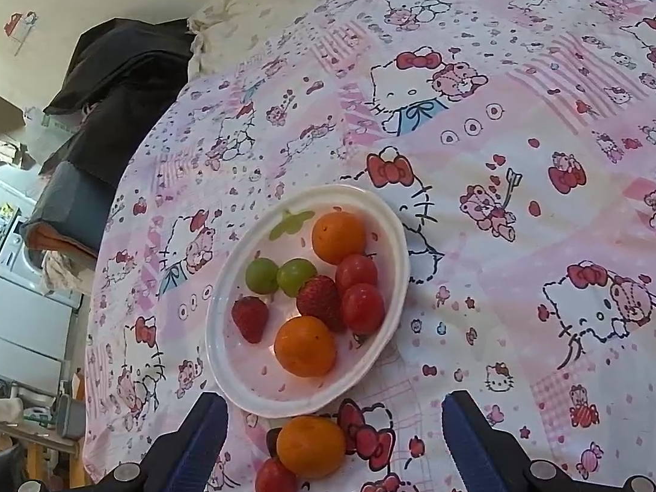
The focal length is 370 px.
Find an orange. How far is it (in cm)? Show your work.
Position in the image: (304, 347)
Edges: (273, 347), (335, 347)
Span in pixels = 335 - 273 = 62 px
Real span ≈ 4.3 cm
Distance = focal length × real span / span in pixels = 370 × 4.3 / 62 = 25.7 cm
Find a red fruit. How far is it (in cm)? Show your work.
Position in the image: (251, 315)
Edges: (242, 336), (255, 297)
Span in pixels = √((255 - 242)² + (336 - 297)²) = 41 px
Real span ≈ 3.6 cm
Distance = focal length × real span / span in pixels = 370 × 3.6 / 41 = 32.5 cm
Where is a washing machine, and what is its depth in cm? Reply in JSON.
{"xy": [17, 263], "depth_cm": 195.1}
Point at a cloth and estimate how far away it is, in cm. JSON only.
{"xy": [611, 206], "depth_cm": 17.2}
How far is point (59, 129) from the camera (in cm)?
84.5
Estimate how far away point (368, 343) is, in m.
0.249
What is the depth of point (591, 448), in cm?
13.5
